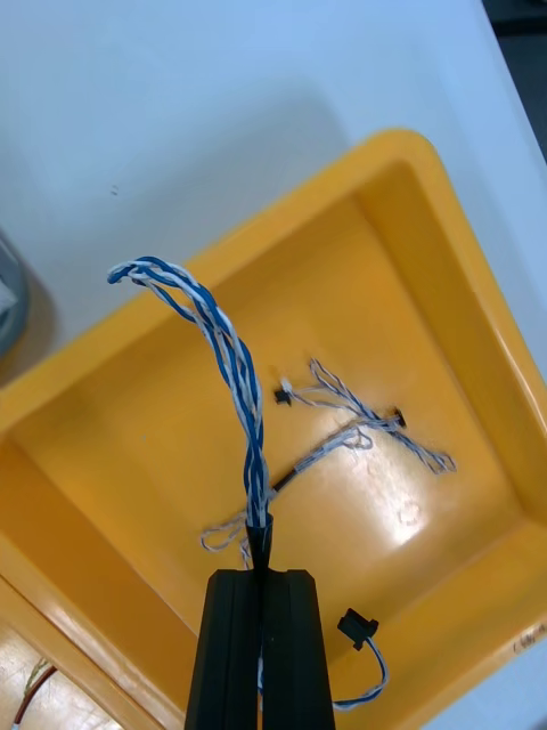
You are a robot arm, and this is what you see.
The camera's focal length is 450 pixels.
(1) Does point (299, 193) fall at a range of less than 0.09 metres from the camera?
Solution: Nope
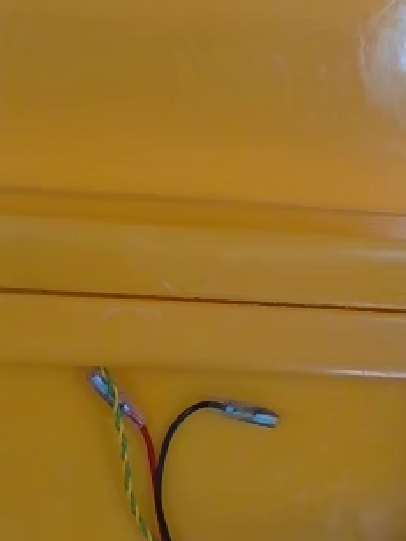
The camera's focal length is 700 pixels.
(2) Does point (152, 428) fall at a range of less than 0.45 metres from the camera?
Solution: Yep
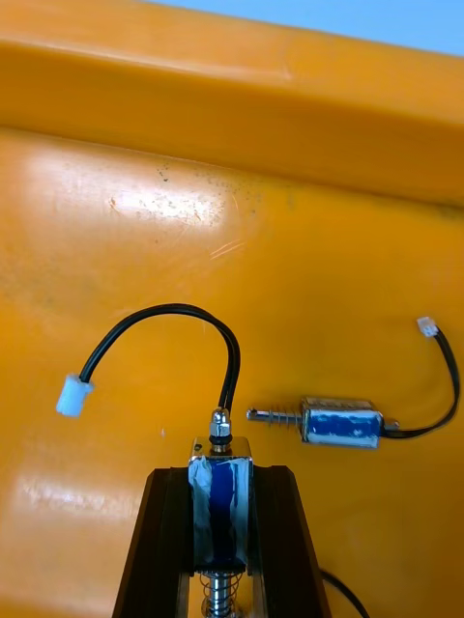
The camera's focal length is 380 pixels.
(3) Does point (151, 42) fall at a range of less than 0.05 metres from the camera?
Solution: Nope
